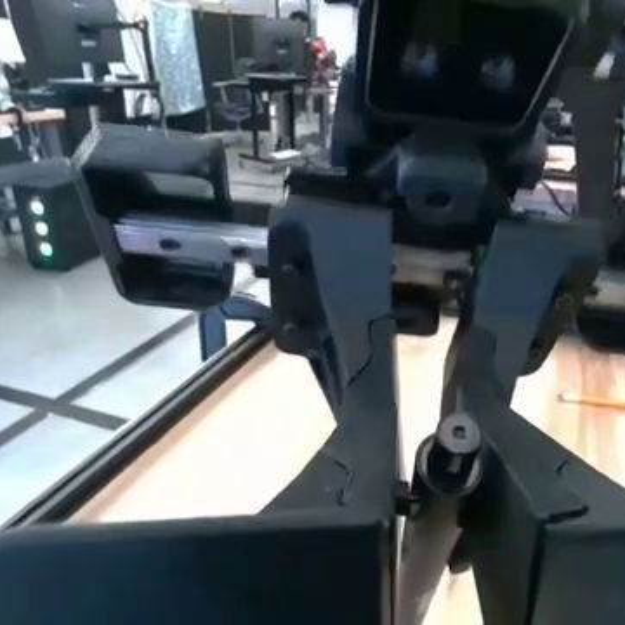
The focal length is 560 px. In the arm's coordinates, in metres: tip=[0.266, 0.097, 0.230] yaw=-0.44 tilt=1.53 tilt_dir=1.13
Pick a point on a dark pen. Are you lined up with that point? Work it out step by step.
Dark pen: at (443, 455)
Spot straight below the gripper: below the picture
Error right in the picture ≈ -0.002 m
Error up in the picture ≈ -0.030 m (measured parallel to the ground, though from here the point appears above the landing spot)
Picture right, in the arm's axes = (cos(yaw), sin(yaw)) = (cos(-0.44), sin(-0.44)) = (0.905, -0.426)
Picture up, in the arm's axes = (-sin(yaw), cos(yaw)) = (0.426, 0.905)
Move = error right * picture right + error up * picture up = -0.002 * (0.905, -0.426) + (-0.030) * (0.426, 0.905) = (-0.015, -0.026) m
Target = tip + move = (0.266, 0.097) + (-0.015, -0.026) = (0.251, 0.071) m
Length of the move = sqrt((-0.015)^2 + (-0.026)^2) = 0.030 m
Lined up (within 0.02 m)? 0.030 >= 0.02, so no
